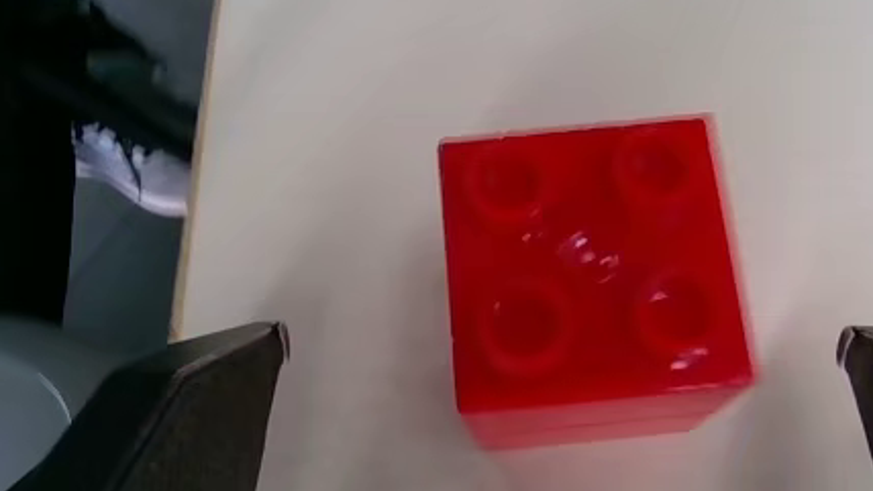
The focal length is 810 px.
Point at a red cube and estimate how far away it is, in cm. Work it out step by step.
Location: (596, 318)
Opposite edges: (449, 297), (733, 268)
Size in the image = √((733 - 449)² + (297 - 268)²) = 285 px
True size ≈ 3.2 cm
Distance = focal length · true size / size in the image = 810 · 3.2 / 285 = 9.1 cm
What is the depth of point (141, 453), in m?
0.064
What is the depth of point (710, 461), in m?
0.121
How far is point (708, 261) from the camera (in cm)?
9.1
